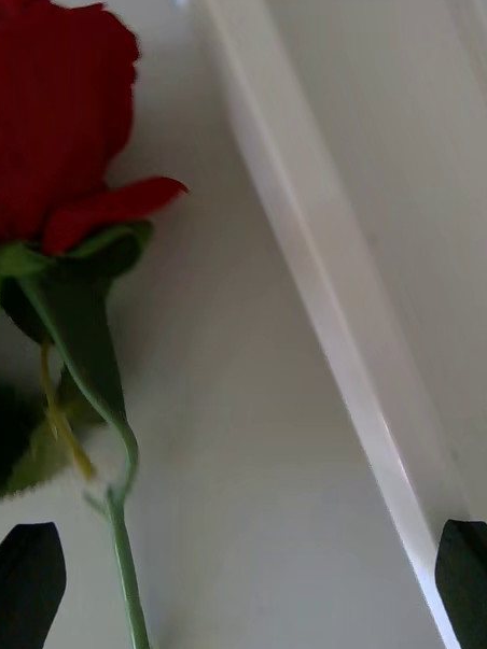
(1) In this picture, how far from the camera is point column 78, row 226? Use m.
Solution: Approx. 0.100 meters
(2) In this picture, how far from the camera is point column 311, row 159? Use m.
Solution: Approx. 0.124 meters
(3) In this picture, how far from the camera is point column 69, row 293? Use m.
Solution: Approx. 0.112 meters
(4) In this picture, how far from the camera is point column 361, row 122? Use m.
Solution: Approx. 0.131 meters
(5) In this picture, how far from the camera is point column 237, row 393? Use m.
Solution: Approx. 0.142 meters
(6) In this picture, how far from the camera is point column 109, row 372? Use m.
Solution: Approx. 0.128 meters
